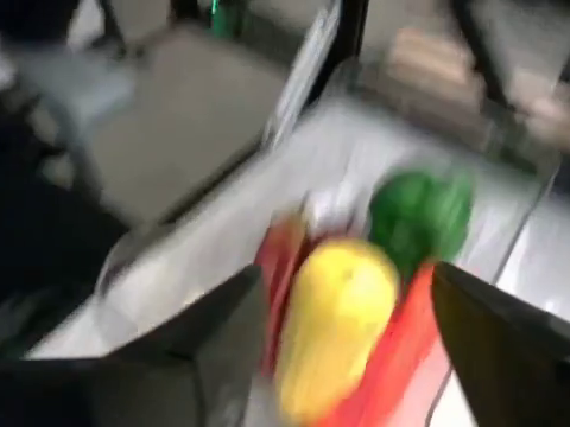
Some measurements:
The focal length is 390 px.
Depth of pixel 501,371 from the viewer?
Estimated at 6.9 cm.
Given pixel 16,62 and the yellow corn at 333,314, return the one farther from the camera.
That's pixel 16,62.
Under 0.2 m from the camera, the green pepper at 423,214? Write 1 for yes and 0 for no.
0
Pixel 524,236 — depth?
Its depth is about 32.8 cm.
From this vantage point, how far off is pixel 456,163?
38.1 cm or so.
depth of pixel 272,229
Roughly 28.5 cm.
